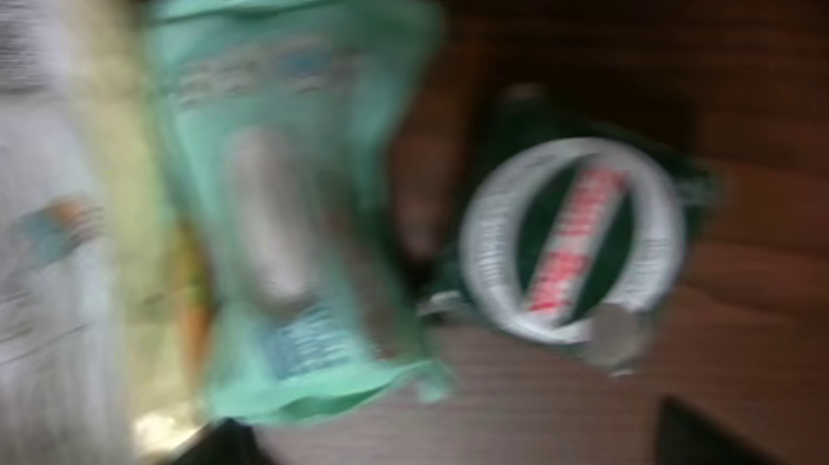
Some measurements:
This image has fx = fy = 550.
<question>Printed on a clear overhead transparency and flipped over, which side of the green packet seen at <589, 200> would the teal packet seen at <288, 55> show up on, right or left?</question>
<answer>right</answer>
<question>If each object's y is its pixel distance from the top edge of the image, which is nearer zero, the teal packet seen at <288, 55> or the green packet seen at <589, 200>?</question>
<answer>the teal packet</answer>
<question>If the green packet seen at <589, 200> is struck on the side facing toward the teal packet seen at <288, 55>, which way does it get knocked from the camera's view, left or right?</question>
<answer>right</answer>
